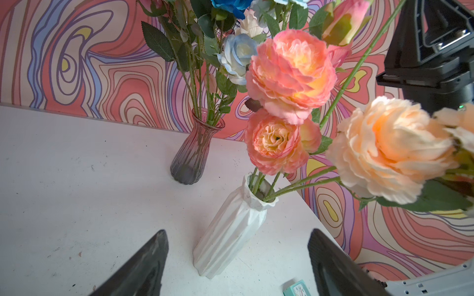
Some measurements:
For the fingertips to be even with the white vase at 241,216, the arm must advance 13.9 centimetres.
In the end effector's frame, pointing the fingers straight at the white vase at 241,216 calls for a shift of 0.7 centimetres to the right and 13.8 centimetres down.
